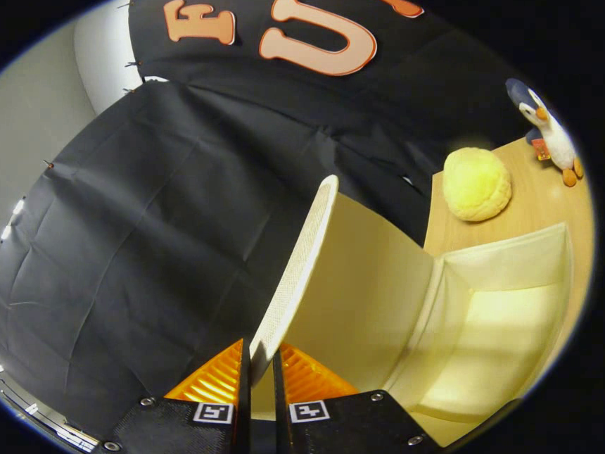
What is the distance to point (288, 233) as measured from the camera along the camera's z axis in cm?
72.1

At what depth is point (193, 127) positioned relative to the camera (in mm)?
738

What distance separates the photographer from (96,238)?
1.657 feet

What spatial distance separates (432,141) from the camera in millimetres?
665

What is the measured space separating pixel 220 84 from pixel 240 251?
780 millimetres

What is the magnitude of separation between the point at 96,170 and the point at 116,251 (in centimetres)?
38.5

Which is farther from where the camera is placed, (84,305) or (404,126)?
(404,126)

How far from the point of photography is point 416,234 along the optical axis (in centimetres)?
86.8

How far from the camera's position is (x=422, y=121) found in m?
0.602

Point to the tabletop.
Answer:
(536, 203)

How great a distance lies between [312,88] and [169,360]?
1.094m

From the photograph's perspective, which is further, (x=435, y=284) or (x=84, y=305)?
(x=84, y=305)

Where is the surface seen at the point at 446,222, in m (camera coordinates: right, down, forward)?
(0.370, -0.023, 0.507)

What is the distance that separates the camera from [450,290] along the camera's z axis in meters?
0.249

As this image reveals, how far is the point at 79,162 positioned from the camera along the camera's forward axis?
0.546 meters

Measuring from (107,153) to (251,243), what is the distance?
697mm

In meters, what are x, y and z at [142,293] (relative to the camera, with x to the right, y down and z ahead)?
(-0.447, 0.213, 0.512)

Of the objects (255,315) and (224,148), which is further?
(224,148)
